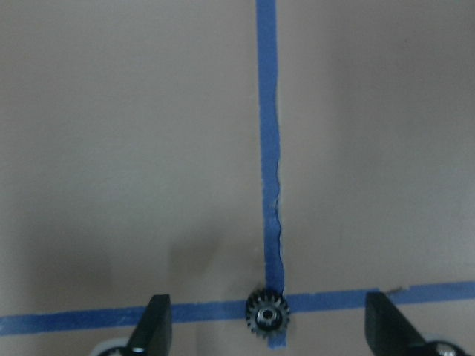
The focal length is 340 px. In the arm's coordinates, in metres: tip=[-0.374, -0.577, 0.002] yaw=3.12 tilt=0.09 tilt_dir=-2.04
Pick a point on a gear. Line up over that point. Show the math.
Gear: at (268, 311)
Where the gripper would land: (263, 291)
Gap right in the picture ≈ 0.002 m
Gap up in the picture ≈ -0.010 m
Picture right, in the arm's axes = (cos(yaw), sin(yaw)) = (cos(3.12), sin(3.12)) = (-1.000, 0.022)
Picture up, in the arm's axes = (-sin(yaw), cos(yaw)) = (-0.022, -1.000)
Move = gap right · picture right + gap up · picture up = 0.002 · (-1.000, 0.022) + (-0.010) · (-0.022, -1.000) = (-0.002, 0.010) m
Goal = tip + move = (-0.374, -0.577) + (-0.002, 0.010) = (-0.376, -0.567) m
Length of the move = √((-0.002)² + 0.010²) = 0.010 m
Lined up to begin with (within 0.02 m)? 0.010 < 0.02, so yes
